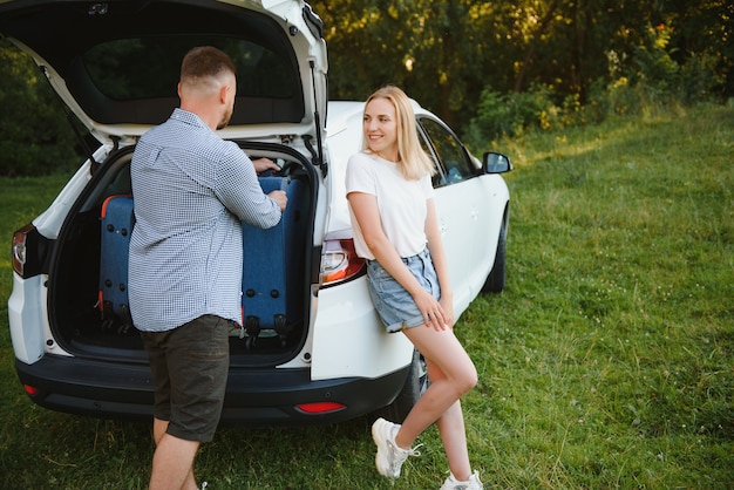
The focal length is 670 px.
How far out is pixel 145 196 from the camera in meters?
2.32

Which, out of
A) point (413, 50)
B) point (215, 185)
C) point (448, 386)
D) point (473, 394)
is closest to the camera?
point (215, 185)

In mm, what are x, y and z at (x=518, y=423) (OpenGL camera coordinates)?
(775, -912, -3438)

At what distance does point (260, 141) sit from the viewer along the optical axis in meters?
3.33

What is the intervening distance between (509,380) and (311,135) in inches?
72.4

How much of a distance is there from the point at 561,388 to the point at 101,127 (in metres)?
2.86

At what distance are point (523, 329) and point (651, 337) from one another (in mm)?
809

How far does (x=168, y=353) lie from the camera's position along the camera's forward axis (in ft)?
7.81

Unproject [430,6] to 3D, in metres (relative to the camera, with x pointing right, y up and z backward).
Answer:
(1.49, 5.57, -15.73)

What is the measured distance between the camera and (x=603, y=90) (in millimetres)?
14000

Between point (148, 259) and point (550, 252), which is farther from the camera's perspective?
point (550, 252)

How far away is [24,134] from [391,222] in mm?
15933

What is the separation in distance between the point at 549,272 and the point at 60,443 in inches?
153

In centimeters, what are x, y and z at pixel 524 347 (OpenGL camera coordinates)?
(101, -66, -433)

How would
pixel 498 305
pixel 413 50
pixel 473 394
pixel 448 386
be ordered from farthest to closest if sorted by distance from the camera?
pixel 413 50, pixel 498 305, pixel 473 394, pixel 448 386

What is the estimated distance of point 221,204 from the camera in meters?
2.37

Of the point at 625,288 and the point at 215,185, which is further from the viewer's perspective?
the point at 625,288

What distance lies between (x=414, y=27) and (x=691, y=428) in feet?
43.9

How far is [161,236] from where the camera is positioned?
231 cm

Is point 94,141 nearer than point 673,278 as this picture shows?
Yes

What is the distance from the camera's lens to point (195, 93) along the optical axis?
2.36 metres

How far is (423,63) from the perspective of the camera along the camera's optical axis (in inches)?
687

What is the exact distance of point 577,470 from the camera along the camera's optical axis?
305cm
